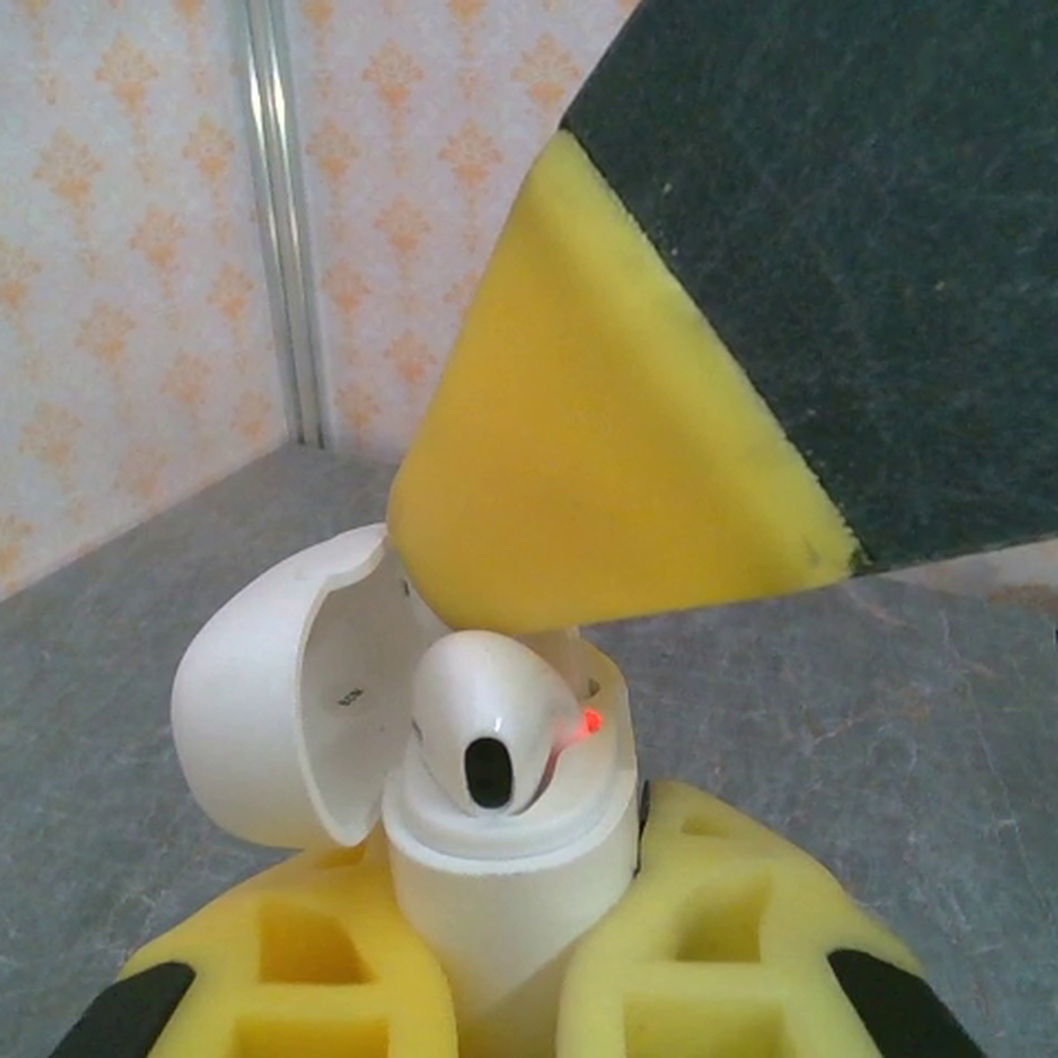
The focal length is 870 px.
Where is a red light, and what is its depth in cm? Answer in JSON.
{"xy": [591, 724], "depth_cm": 7.4}
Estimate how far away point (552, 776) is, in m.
0.068
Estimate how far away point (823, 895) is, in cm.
6.8
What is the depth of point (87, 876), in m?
0.431
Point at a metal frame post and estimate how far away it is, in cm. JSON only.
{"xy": [283, 221], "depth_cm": 82.2}
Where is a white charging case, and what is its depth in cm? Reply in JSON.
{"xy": [510, 884], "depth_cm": 6.2}
